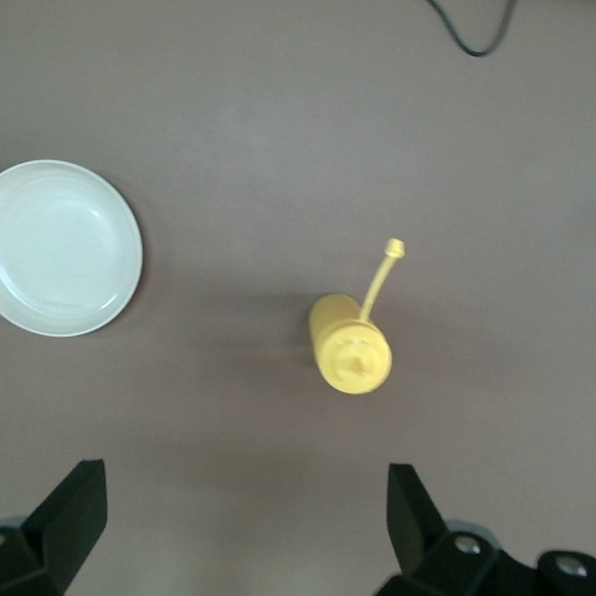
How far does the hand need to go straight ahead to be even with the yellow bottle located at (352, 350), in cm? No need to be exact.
roughly 24 cm
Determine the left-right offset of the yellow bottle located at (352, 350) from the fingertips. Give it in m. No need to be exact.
0.07 m to the right
